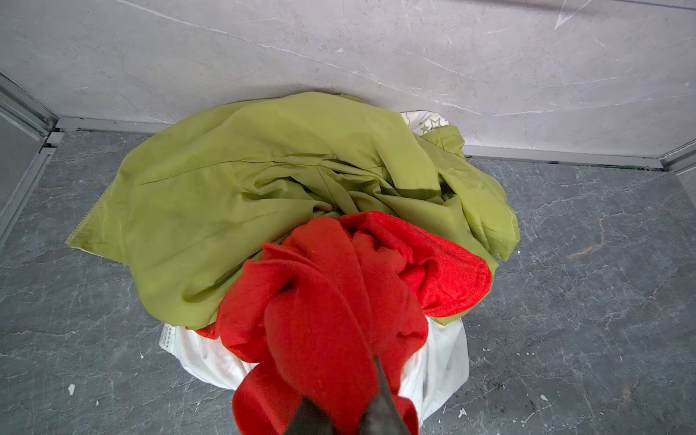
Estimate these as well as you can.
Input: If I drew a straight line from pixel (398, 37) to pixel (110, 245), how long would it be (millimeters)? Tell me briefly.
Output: The actual distance between pixel (398, 37) and pixel (110, 245) is close to 454 millimeters.
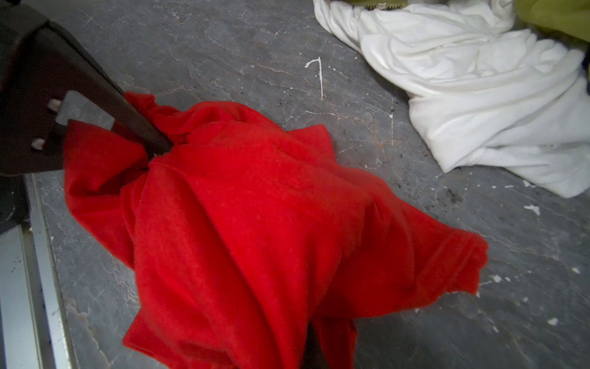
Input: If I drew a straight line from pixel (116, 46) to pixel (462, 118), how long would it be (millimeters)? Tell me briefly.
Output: The actual distance between pixel (116, 46) and pixel (462, 118) is close to 434 millimeters.
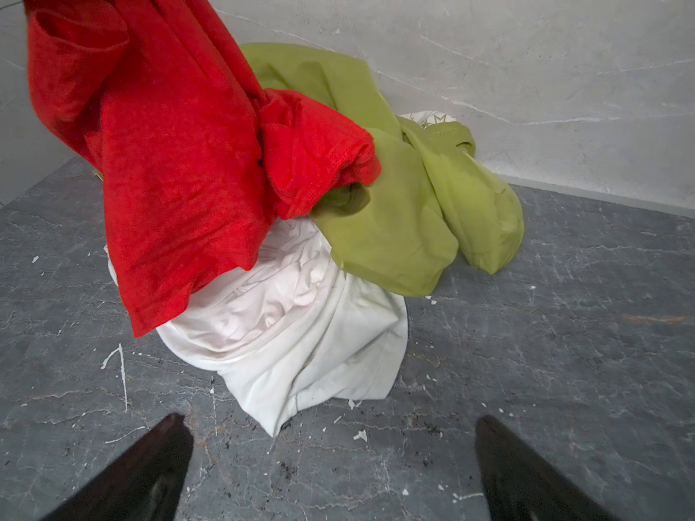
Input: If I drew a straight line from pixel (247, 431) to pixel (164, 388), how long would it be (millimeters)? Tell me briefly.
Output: The actual distance between pixel (247, 431) and pixel (164, 388) is close to 91 millimeters.
